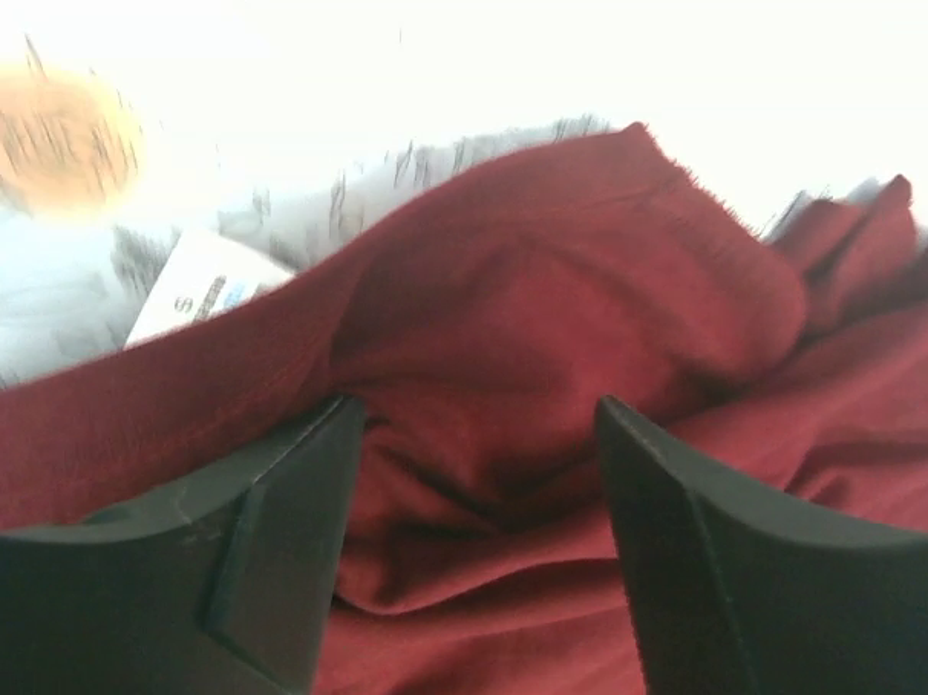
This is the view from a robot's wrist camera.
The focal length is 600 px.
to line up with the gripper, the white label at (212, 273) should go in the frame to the right.
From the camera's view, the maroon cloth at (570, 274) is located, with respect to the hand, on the right.
